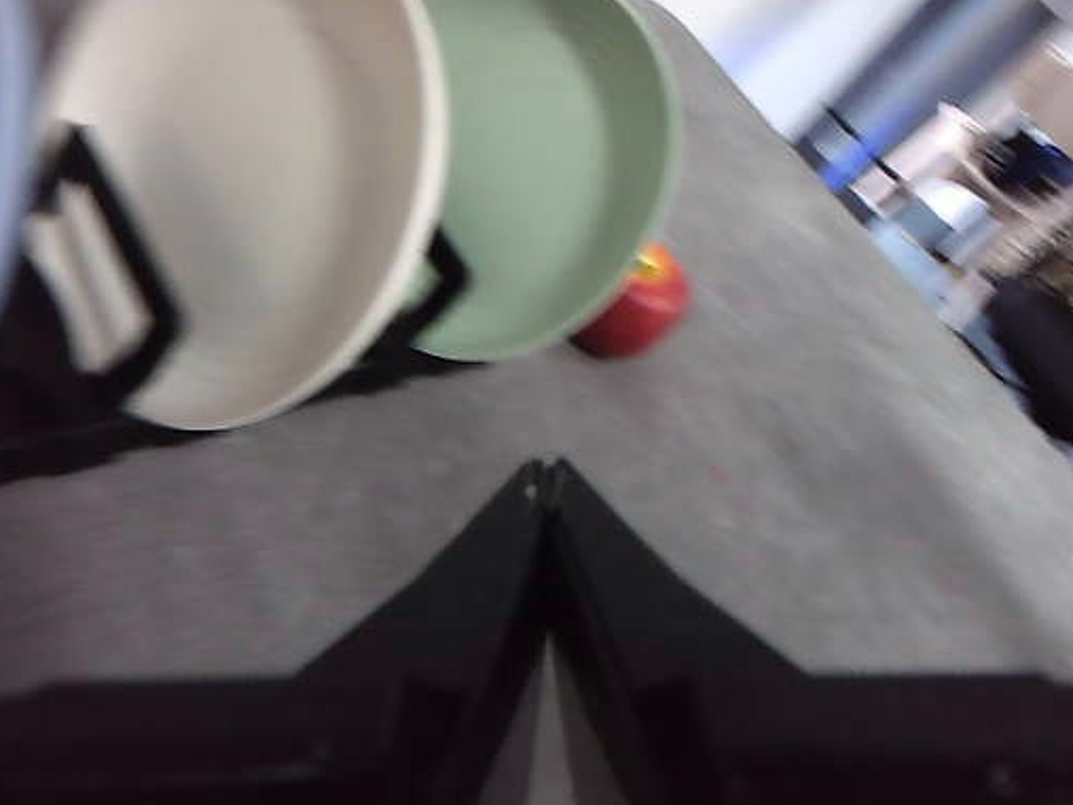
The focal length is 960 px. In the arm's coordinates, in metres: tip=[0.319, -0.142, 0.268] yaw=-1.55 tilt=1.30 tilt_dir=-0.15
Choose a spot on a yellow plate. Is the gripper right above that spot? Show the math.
Yellow plate: pixel (242, 162)
Where the gripper would land: below the picture
Error right in the picture ≈ -0.056 m
Error up in the picture ≈ 0.259 m
Picture right, in the arm's axes = (cos(yaw), sin(yaw)) = (cos(-1.55), sin(-1.55)) = (0.021, -1.000)
Picture up, in the arm's axes = (-sin(yaw), cos(yaw)) = (1.000, 0.021)
Move = error right × picture right + error up × picture up = -0.056 × (0.021, -1.000) + 0.259 × (1.000, 0.021) = (0.258, 0.061) m
Goal = tip + move = (0.319, -0.142) + (0.258, 0.061) = (0.577, -0.081) m
Length of the move = √(0.258² + 0.061²) = 0.265 m
Lined up (within 0.02 m)? 0.265 ≥ 0.02, so no
